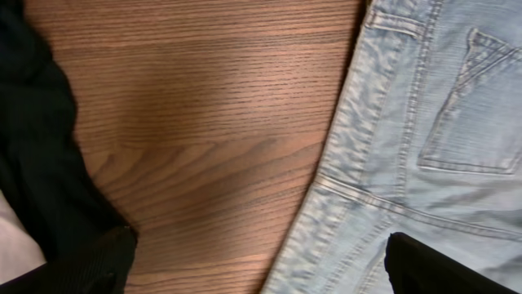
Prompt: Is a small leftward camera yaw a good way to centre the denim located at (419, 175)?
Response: No.

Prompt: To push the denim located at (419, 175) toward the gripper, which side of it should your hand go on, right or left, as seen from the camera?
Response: Right.

